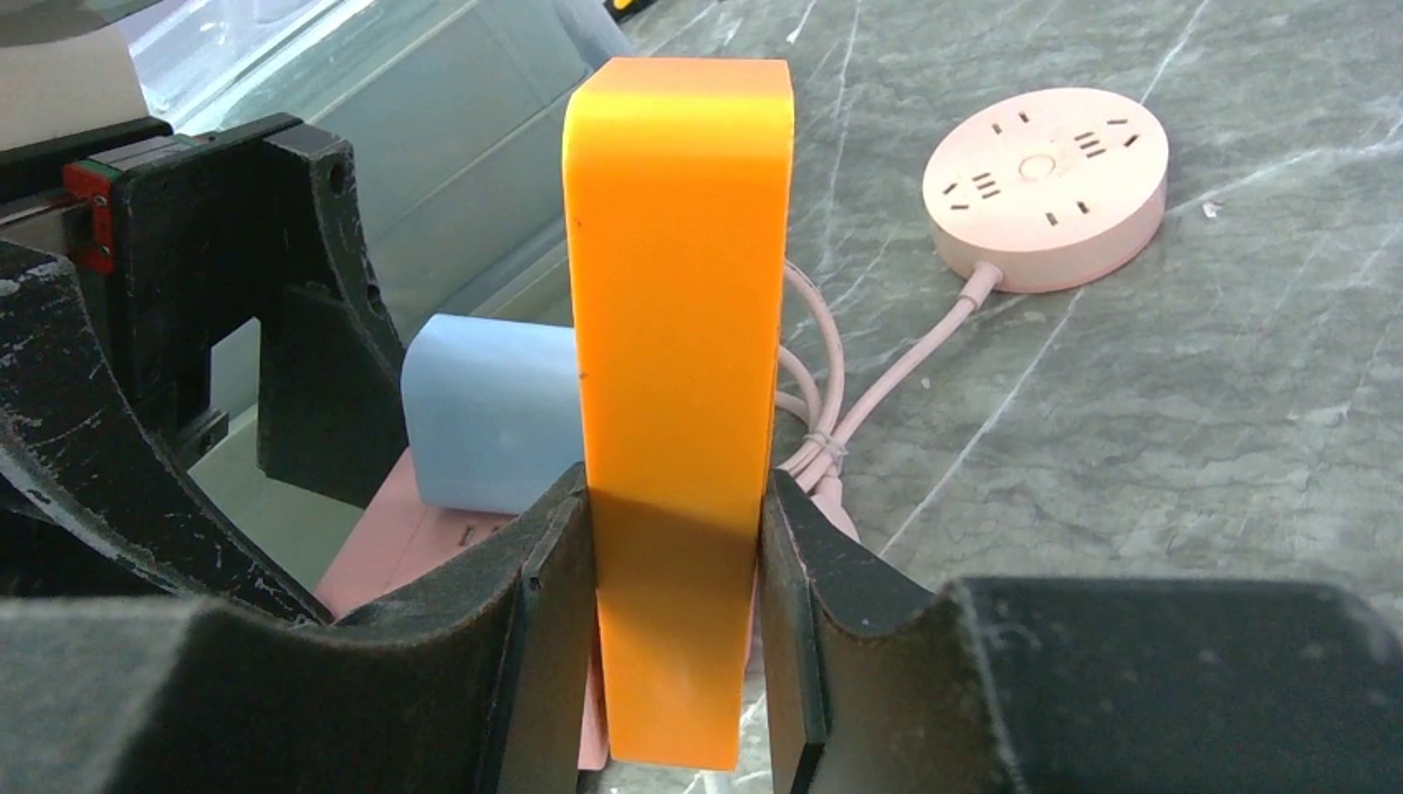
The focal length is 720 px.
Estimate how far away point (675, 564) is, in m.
0.13
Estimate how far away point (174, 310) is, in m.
0.15
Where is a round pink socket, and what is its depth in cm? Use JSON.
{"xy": [1046, 182], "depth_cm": 31.1}
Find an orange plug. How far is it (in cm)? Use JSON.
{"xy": [679, 248], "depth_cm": 9.9}
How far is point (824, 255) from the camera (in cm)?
38.2
